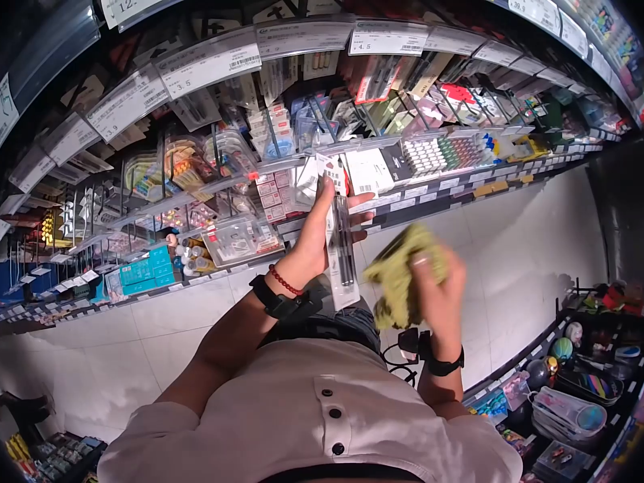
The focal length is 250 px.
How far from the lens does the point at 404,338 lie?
1.031 feet

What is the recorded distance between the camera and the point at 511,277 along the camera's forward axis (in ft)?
4.50

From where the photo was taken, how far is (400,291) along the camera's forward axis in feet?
0.87

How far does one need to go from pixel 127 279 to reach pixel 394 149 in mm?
1354

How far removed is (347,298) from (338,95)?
0.43 meters

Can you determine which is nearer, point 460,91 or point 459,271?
point 459,271

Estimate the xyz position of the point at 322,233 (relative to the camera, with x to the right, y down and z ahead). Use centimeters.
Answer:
(0.0, -1.0, 30.6)

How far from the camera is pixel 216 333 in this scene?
312 mm

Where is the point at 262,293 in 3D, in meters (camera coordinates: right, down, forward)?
(-0.077, 0.067, 0.311)

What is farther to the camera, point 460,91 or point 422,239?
point 460,91

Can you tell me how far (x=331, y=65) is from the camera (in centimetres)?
37.5

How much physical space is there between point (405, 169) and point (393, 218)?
565 millimetres

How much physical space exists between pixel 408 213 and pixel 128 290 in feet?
5.05

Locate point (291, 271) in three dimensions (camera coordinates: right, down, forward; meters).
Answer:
(-0.038, 0.038, 0.306)

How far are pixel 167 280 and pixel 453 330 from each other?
1180 millimetres

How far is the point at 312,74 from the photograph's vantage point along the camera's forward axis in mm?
387

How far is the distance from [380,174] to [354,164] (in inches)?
3.22

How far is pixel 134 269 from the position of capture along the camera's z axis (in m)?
1.00

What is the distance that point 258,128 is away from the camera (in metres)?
0.44

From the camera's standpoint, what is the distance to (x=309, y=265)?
0.31 metres
